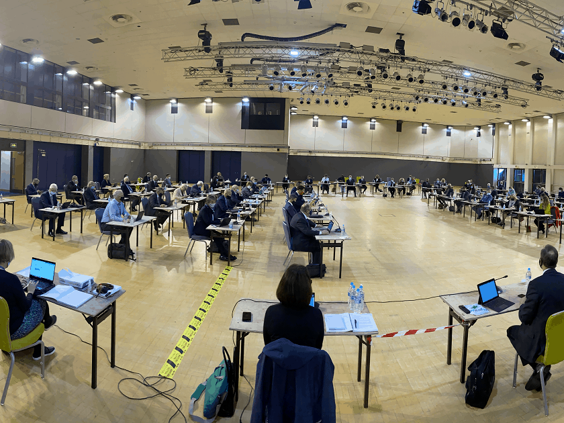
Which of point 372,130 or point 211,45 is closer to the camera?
point 211,45

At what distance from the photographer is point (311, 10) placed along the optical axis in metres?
11.0

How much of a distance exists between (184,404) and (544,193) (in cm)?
1691

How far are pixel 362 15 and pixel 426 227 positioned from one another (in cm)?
705

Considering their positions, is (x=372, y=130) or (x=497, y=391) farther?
(x=372, y=130)

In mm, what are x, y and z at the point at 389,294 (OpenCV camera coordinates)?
(1746, 1335, 6520)

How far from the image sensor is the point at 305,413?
2.14m

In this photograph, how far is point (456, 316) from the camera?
3729 millimetres

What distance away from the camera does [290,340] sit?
96.3 inches

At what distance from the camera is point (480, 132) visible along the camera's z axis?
120ft

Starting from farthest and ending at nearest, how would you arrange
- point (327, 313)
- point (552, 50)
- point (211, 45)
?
point (211, 45) → point (552, 50) → point (327, 313)

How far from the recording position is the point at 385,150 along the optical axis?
34825 mm

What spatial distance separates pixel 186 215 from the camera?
872 cm

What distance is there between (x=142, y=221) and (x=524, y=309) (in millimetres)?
7316

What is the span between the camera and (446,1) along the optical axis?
10106mm

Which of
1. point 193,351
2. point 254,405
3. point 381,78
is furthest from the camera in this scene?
point 381,78

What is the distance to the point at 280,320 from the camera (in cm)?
258

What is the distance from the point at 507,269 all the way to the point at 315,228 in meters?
4.05

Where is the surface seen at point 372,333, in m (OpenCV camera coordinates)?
(0.73, 0.98, 3.25)

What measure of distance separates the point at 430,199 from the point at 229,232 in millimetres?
20223

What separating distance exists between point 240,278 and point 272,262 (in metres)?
1.40

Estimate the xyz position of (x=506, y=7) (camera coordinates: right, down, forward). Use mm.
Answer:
(5495, -4978, 9768)

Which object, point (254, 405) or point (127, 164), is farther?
point (127, 164)
